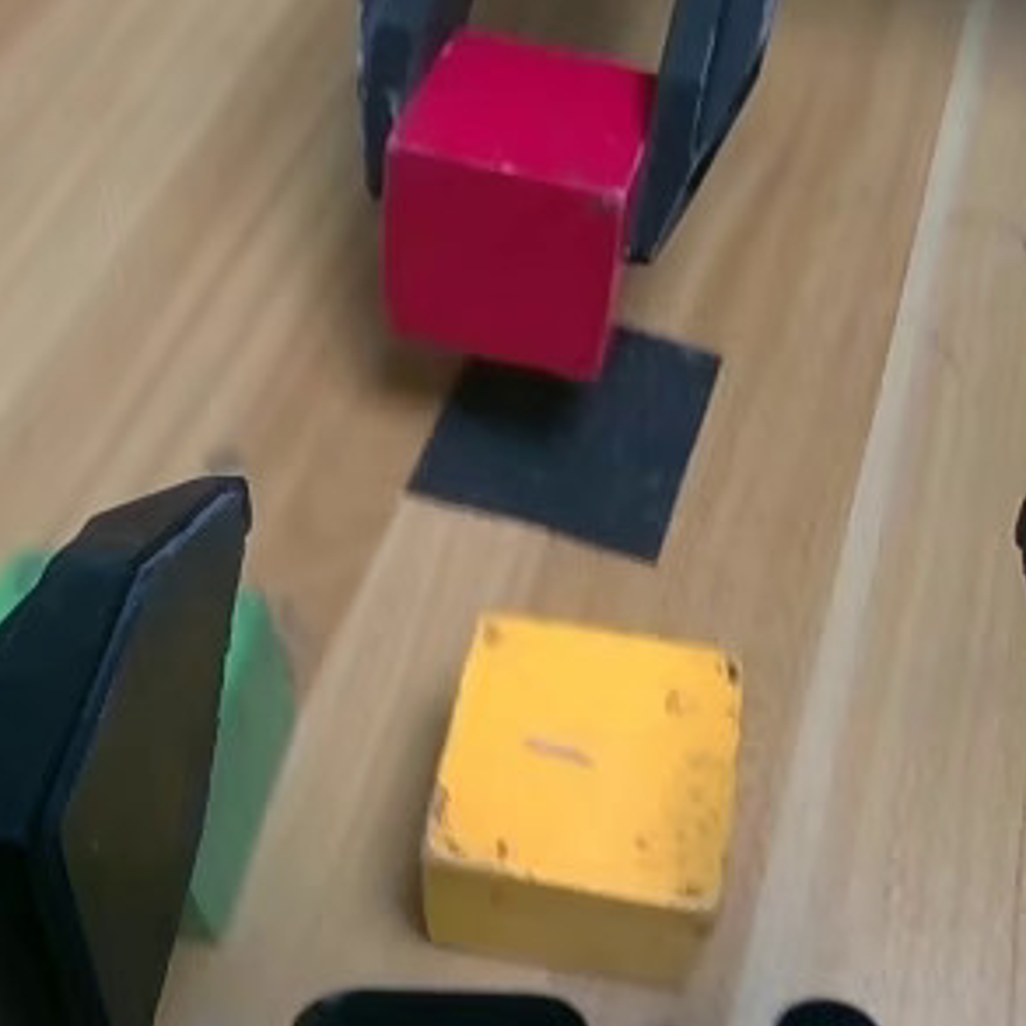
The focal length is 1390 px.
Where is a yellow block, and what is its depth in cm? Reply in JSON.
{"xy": [583, 800], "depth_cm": 18.4}
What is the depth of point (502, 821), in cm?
18.1
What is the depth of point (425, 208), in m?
0.23
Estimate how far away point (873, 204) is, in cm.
30.8
